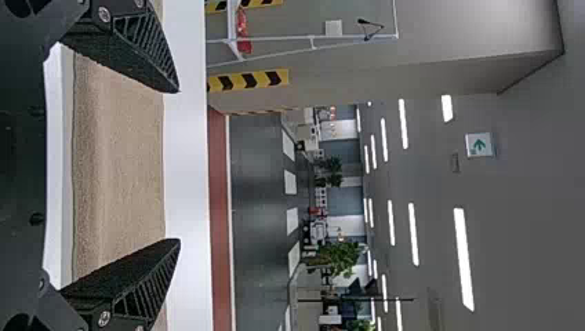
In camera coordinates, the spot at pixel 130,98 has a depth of 42 centimeters.
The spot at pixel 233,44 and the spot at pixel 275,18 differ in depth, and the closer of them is the spot at pixel 233,44.
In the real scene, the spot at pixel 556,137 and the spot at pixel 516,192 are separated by 69 centimeters, point to point.
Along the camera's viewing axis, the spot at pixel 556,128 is 213 centimeters out.
